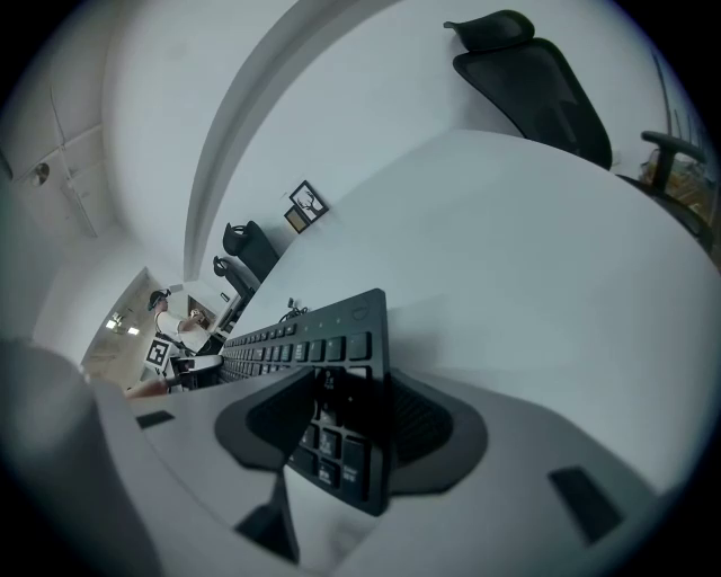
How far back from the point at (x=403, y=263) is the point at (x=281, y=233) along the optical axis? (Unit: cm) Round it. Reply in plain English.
Relative to the point at (x=403, y=263), the point at (x=281, y=233) is further back by 86 cm.
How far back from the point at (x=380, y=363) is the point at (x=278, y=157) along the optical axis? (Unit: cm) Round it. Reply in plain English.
Relative to the point at (x=380, y=363), the point at (x=278, y=157) is further back by 59 cm.
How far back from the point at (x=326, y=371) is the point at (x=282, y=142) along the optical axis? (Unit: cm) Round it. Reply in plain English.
Relative to the point at (x=326, y=371), the point at (x=282, y=142) is further back by 52 cm.
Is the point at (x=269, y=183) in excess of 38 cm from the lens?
yes
